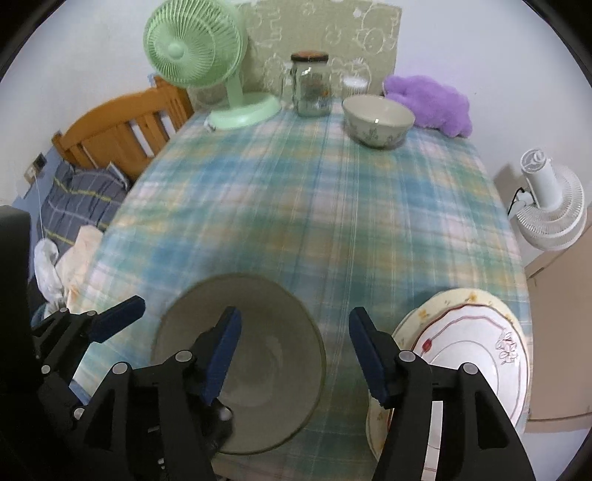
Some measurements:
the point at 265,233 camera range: 0.275 m
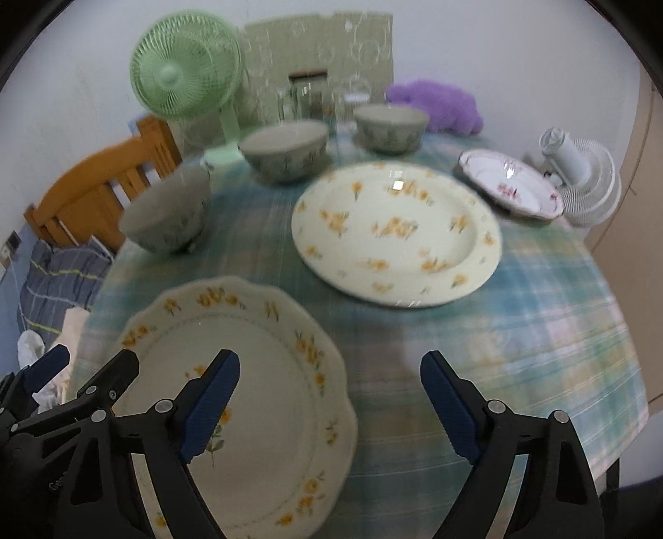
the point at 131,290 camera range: 0.243 m
